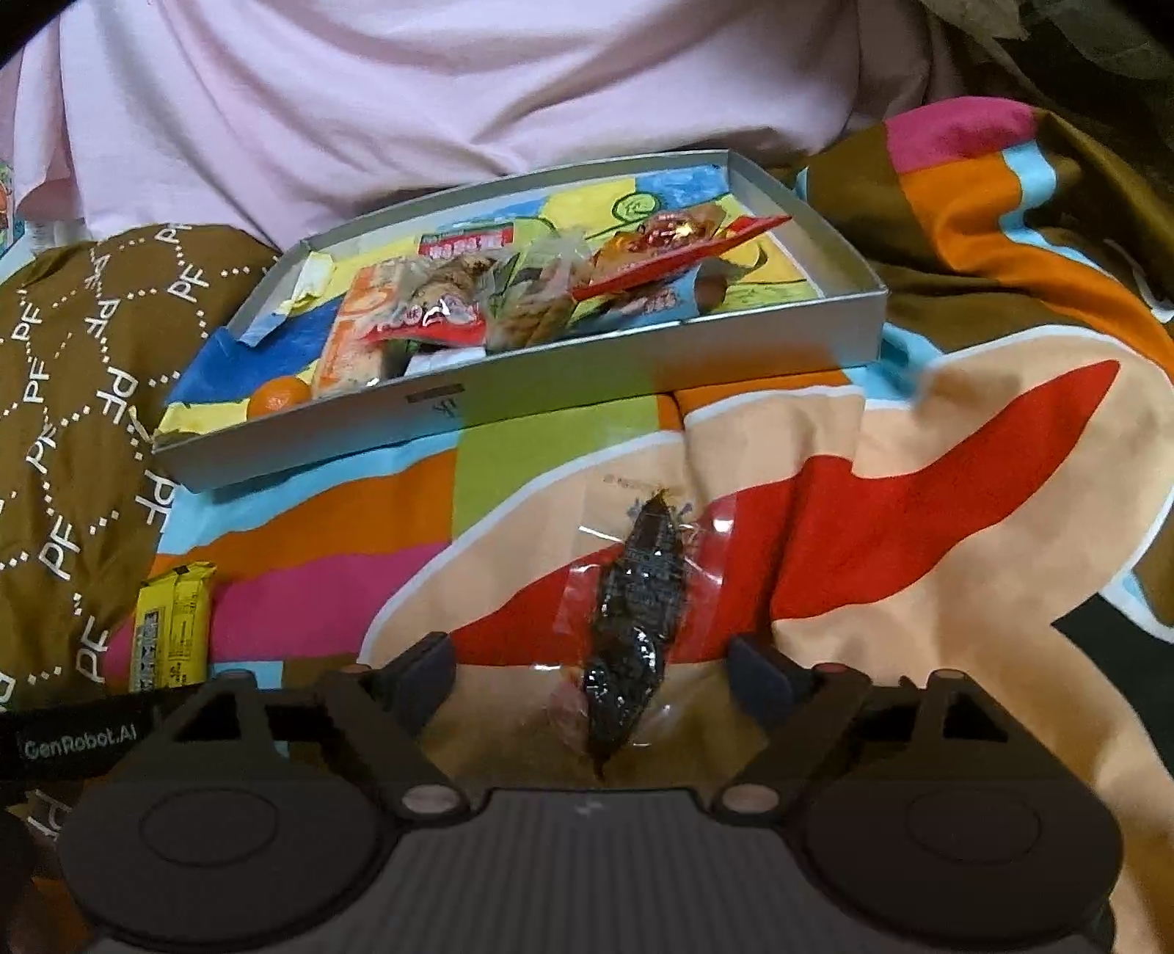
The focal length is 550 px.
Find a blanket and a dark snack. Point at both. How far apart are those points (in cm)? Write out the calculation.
Blanket: pixel (954, 514), depth ≈ 15.7 cm
Dark snack: pixel (639, 610), depth ≈ 15.8 cm
Difference across the image ≈ 11.4 cm
Depth difference = 15.8 − 15.7 = 0.1 cm
Distance = √(difference across the image² + depth difference²) = √(11.4² + 0.1²) = 11.4 cm
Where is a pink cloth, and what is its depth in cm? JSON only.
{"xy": [439, 96], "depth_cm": 31.4}
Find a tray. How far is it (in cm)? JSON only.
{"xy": [661, 375], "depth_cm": 20.0}
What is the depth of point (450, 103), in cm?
31.7
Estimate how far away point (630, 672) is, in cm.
14.9
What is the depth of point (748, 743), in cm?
13.6
